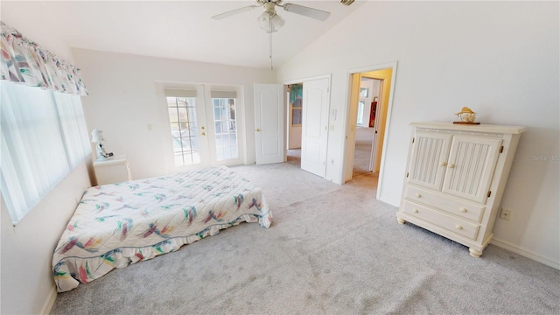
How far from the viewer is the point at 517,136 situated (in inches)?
74.0

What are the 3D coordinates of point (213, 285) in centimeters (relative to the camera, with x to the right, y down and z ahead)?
(-54, 105, 173)

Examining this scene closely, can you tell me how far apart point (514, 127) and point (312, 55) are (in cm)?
302

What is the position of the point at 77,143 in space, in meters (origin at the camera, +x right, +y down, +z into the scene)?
(-2.65, -0.19, 2.78)

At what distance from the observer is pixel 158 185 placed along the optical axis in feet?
9.02

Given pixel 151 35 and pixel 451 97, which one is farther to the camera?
pixel 151 35

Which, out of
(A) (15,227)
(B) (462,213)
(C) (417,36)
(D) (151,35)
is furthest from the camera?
(D) (151,35)

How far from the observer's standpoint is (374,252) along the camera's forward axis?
83.5 inches

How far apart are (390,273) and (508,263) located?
1.17m

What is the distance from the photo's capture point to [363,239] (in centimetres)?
233

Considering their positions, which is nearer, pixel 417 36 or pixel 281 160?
pixel 417 36

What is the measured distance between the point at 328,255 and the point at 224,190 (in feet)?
4.57

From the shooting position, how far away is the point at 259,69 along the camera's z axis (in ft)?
15.8

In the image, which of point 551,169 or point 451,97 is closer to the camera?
point 551,169

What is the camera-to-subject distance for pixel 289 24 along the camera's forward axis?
314 cm

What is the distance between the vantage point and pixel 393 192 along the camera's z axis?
10.1ft

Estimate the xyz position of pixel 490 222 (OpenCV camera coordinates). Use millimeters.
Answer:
(2061, 638, 2078)

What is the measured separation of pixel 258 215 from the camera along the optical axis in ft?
8.68

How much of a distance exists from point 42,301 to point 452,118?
397 centimetres

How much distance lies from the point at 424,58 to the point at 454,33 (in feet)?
1.06

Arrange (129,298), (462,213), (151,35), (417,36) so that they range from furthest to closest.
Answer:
(151,35) > (417,36) > (462,213) > (129,298)

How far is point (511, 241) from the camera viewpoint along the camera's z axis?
2152 mm

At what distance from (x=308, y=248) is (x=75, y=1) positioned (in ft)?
11.8
